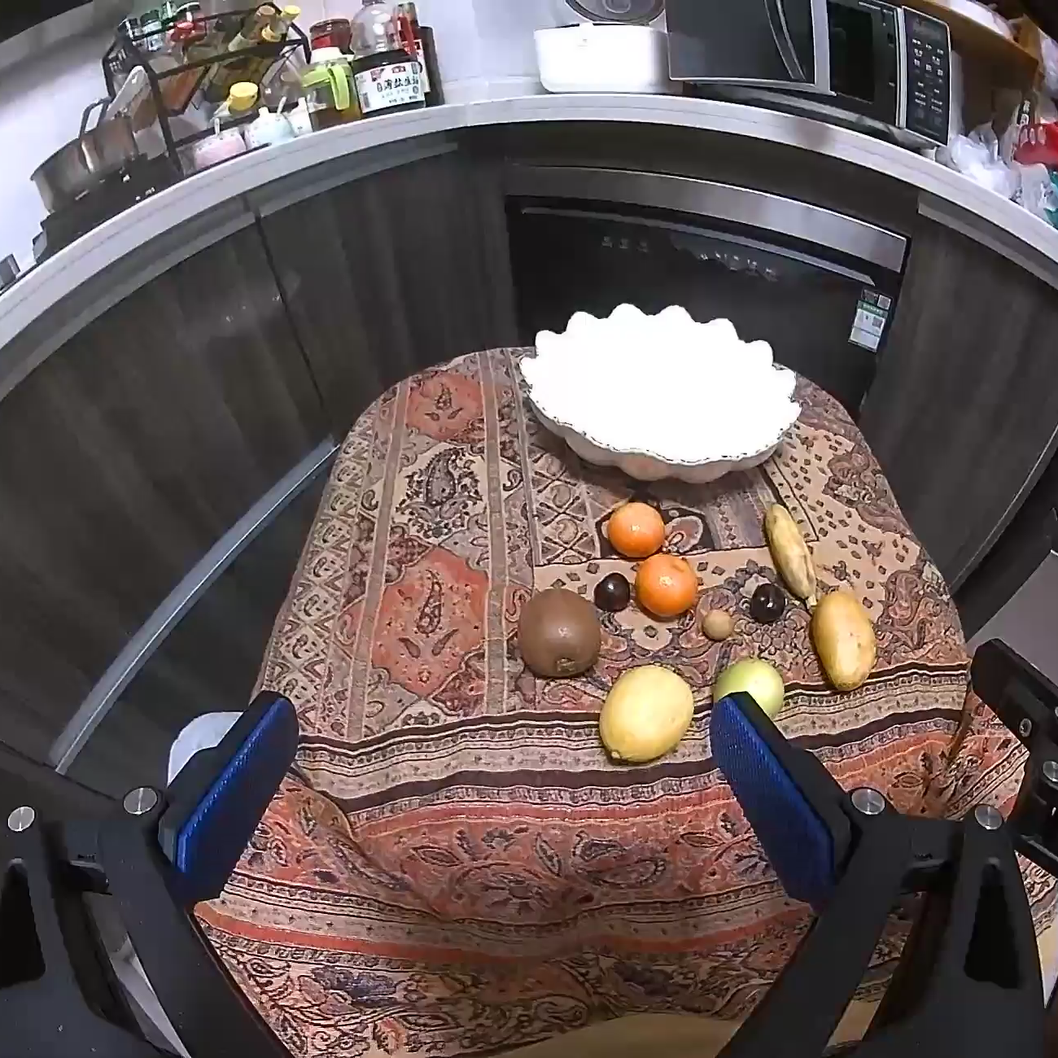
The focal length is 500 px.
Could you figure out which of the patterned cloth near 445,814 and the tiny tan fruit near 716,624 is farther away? the tiny tan fruit
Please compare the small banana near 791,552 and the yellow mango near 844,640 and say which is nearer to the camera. the yellow mango
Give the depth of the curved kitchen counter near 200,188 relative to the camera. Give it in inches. 12.4 in
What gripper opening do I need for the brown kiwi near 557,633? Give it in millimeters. 54 mm
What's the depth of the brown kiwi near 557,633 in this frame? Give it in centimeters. 31.8 cm
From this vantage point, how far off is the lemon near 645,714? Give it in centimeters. 27.4 cm
